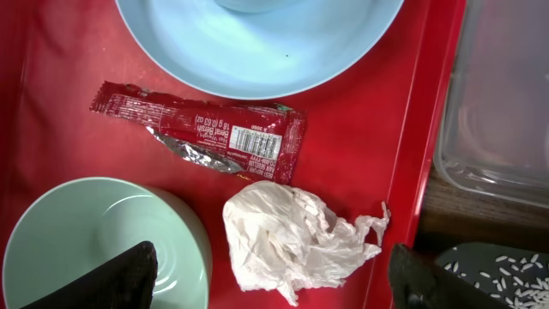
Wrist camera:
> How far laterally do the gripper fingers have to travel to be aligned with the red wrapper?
left by 0.018 m
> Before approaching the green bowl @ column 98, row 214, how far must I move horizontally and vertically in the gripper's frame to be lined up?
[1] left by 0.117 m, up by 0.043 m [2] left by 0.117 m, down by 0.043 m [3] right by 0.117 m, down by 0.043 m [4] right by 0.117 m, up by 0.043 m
[2]
